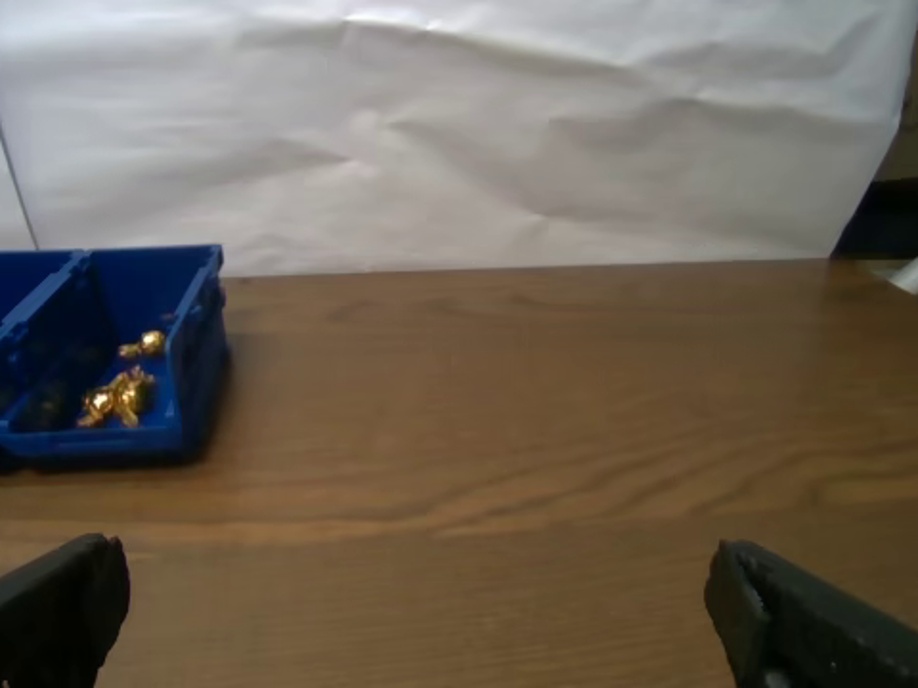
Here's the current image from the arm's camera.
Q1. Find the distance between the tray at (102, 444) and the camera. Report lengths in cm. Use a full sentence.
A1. The picture puts the tray at a depth of 34.7 centimetres.

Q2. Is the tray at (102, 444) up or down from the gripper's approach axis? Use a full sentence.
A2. In the gripper's frame, the vertical direction toward the tray at (102, 444) is down.

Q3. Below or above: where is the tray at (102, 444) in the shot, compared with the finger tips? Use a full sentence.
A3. The tray at (102, 444) appears above the finger tips in the shot.

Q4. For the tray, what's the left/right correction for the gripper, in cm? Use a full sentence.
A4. The TCP must translate sideways to align with the tray, by 18.2 centimetres to the left.

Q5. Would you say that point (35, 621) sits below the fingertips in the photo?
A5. Yes.

